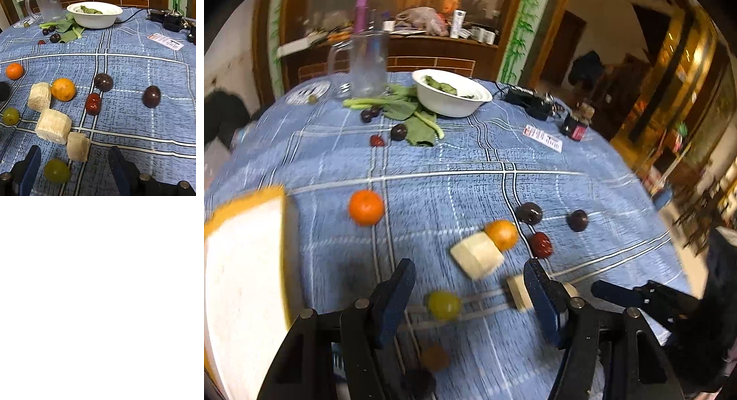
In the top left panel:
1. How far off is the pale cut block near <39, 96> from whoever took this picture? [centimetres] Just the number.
17.0
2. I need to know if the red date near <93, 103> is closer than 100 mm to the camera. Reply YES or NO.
NO
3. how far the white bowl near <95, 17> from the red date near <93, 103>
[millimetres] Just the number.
248
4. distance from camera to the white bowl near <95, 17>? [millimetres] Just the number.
312
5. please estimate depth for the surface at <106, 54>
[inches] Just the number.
9.3
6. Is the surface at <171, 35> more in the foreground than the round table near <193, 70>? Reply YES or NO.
NO
